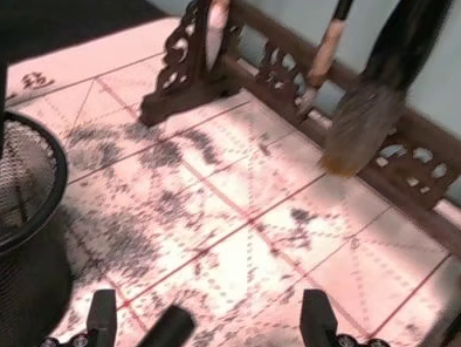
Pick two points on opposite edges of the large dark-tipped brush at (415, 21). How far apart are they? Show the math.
True span ≈ 2.2 cm
Edge pixels: (394, 10), (438, 35)
Span in the image = sqrt((438 - 394)^2 + (35 - 10)^2) = 51 px
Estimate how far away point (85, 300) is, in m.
0.254
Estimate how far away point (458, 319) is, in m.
0.235
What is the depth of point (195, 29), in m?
0.335
